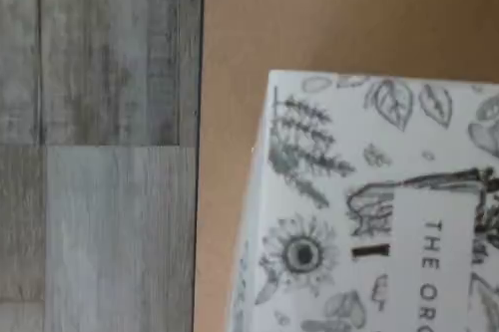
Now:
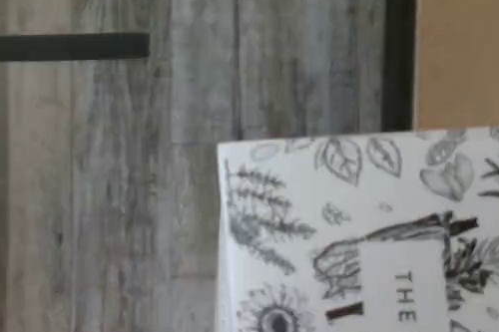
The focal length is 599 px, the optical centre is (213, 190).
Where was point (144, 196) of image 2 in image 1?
out of view
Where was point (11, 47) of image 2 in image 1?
out of view
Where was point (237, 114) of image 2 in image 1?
[38, 108]
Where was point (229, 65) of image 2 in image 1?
[29, 52]
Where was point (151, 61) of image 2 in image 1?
out of view
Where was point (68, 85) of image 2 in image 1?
out of view
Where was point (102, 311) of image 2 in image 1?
out of view
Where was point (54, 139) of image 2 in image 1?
out of view
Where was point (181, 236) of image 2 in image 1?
out of view
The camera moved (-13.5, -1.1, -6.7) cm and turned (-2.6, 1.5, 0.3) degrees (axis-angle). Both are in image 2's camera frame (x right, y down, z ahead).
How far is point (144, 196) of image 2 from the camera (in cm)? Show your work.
Same point in image 1: out of view, so can't triangulate
Depth ≈ 43.5 cm
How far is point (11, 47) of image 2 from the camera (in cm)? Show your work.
Same point in image 1: out of view, so can't triangulate
Depth ≈ 43.7 cm
